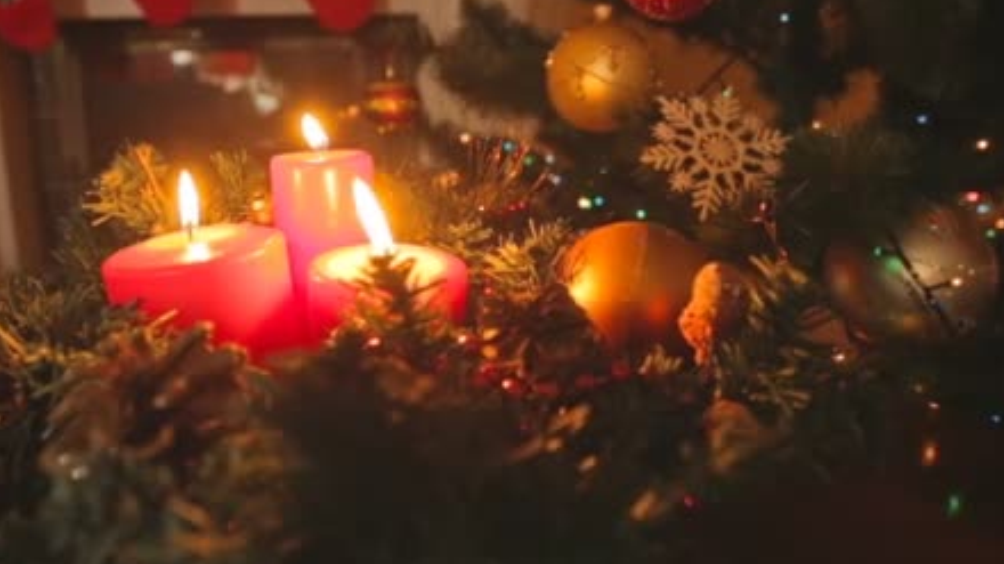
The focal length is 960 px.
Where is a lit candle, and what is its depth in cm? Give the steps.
Location: (211, 277)
Edge pixels: (112, 254), (295, 307)
Size in pixels = √((295 − 112)² + (307 − 254)²) = 191 px
True size ≈ 7.8 cm
Distance = focal length × true size / size in pixels = 960 × 7.8 / 191 = 39.2 cm
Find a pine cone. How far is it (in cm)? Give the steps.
Location: (715, 309)
Edge pixels: (697, 361), (731, 266)
Size in pixels = √((731 − 697)² + (361 − 266)²) = 101 px
True size ≈ 3.9 cm
Distance = focal length × true size / size in pixels = 960 × 3.9 / 101 = 37.1 cm
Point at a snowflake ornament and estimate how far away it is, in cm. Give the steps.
Location: (715, 151)
Edge pixels: (653, 131), (779, 170)
Size in pixels = √((779 − 653)² + (170 − 131)²) = 132 px
True size ≈ 6.5 cm
Distance = focal length × true size / size in pixels = 960 × 6.5 / 132 = 47.3 cm
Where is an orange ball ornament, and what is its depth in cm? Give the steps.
Location: (633, 282)
Edge pixels: (564, 256), (687, 302)
Size in pixels = √((687 − 564)² + (302 − 256)²) = 131 px
True size ≈ 5.7 cm
Distance = focal length × true size / size in pixels = 960 × 5.7 / 131 = 41.8 cm
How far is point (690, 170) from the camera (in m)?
0.485
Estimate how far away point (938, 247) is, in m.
0.487
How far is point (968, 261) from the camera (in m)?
0.488
